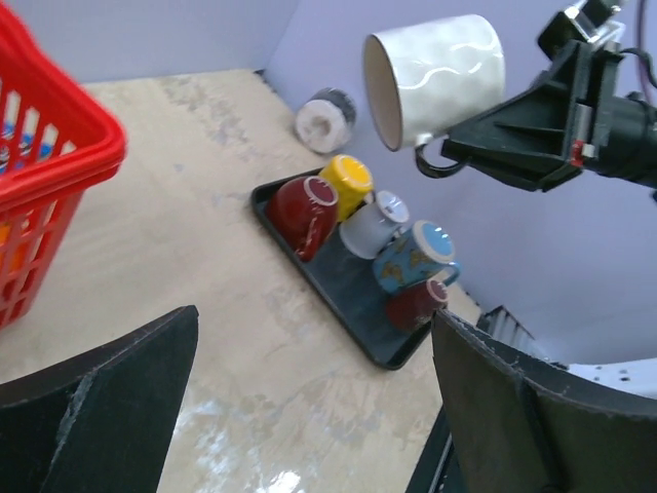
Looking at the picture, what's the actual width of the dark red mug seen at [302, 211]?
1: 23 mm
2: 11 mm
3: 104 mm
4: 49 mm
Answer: 3
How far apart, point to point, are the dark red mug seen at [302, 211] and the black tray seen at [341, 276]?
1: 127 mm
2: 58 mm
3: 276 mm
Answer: 1
